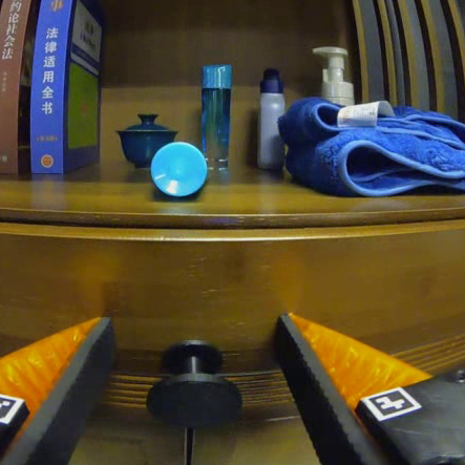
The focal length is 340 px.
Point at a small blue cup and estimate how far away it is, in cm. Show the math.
Pixel: (180, 168)
Endpoints: (150, 169), (207, 169)
Apparent span = 207 − 150 = 57 px
True span ≈ 3.2 cm
Distance from the camera = focal length × true span / apparent span = 340 × 3.2 / 57 = 19.1 cm
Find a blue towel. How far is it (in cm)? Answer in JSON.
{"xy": [403, 155], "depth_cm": 19.7}
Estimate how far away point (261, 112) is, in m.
0.401
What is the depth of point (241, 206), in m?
0.175
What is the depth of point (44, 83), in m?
0.319
